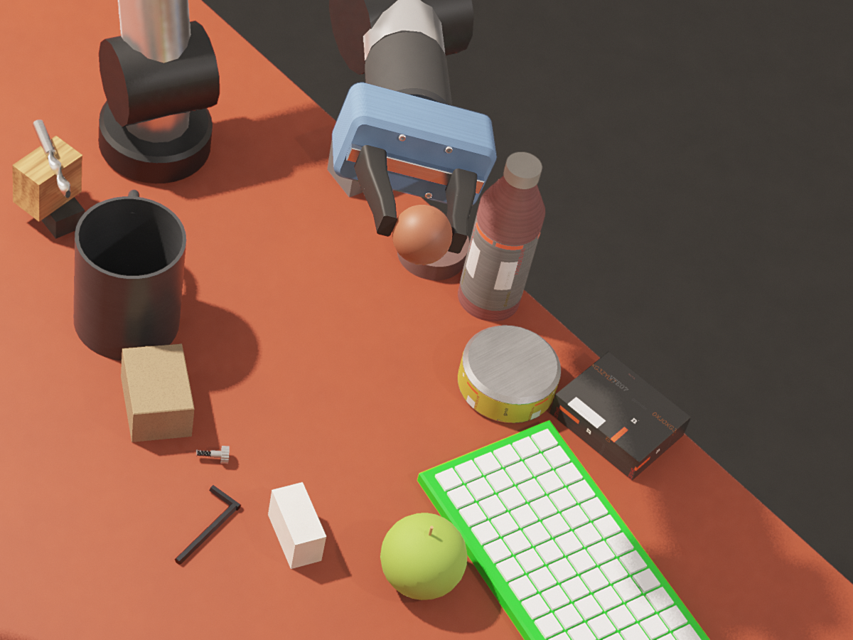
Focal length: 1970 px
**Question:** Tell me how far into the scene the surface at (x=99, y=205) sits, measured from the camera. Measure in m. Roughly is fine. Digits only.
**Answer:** 1.6

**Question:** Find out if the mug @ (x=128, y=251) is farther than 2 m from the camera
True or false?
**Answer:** false

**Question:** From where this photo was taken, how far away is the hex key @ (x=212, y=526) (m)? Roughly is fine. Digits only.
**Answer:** 1.6

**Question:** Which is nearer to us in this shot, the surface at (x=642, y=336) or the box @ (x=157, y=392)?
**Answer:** box @ (x=157, y=392)

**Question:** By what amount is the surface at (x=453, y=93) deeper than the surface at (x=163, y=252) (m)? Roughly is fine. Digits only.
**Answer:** 1.6

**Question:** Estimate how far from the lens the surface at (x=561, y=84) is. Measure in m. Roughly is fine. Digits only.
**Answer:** 3.3

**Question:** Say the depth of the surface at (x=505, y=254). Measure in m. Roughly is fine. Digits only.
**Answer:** 1.7

